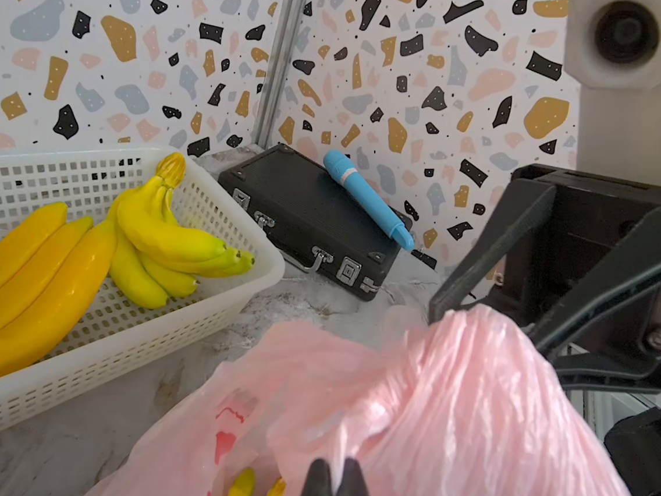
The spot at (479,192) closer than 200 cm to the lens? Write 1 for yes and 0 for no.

1

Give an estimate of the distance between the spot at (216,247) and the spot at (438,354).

31.2 cm

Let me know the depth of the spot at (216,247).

38.6 cm

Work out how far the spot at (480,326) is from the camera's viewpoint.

11.4 cm

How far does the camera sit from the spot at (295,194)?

62.7 cm

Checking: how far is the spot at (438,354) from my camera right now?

11.0 cm

